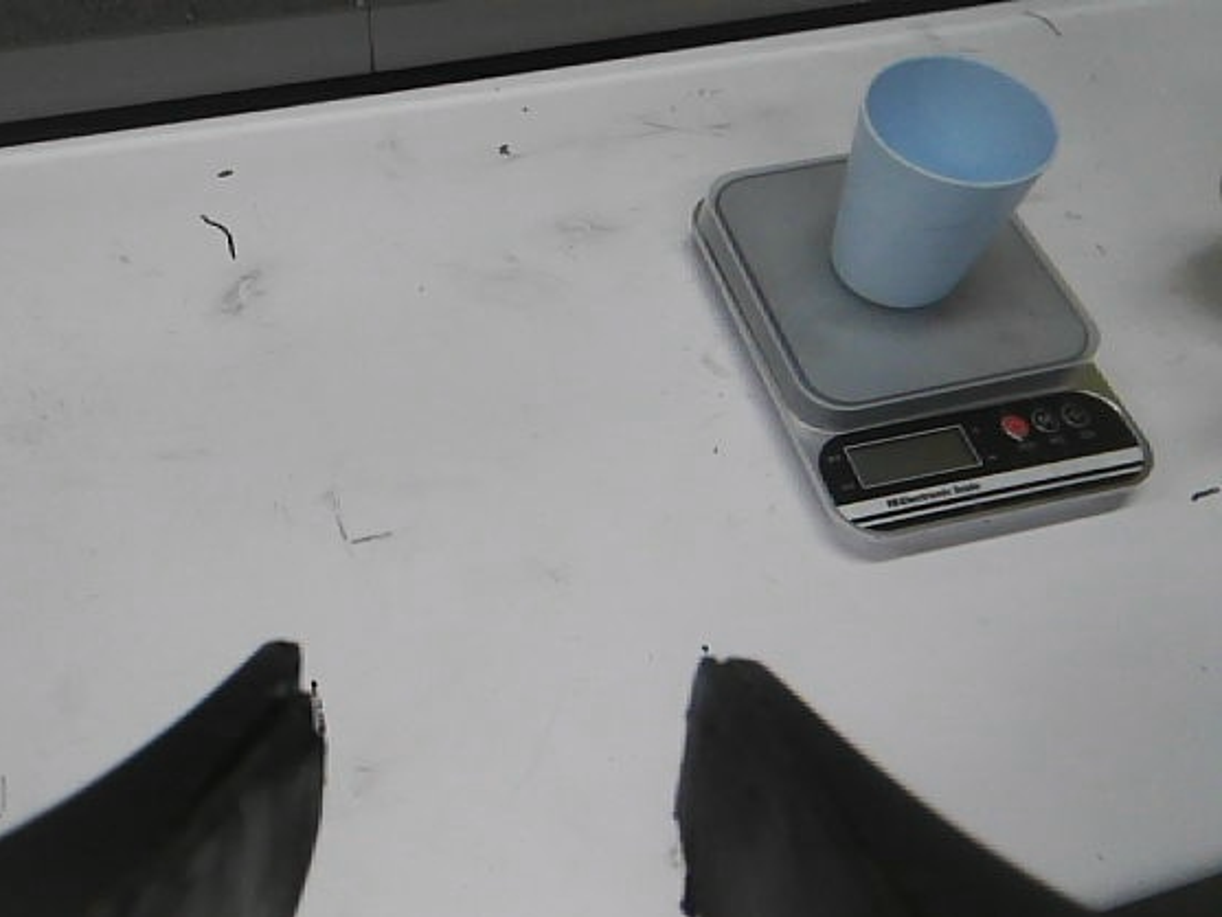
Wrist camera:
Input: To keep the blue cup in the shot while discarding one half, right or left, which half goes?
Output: left
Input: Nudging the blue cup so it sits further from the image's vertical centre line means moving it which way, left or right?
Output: right
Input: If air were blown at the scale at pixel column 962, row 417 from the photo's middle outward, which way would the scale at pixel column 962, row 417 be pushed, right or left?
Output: right
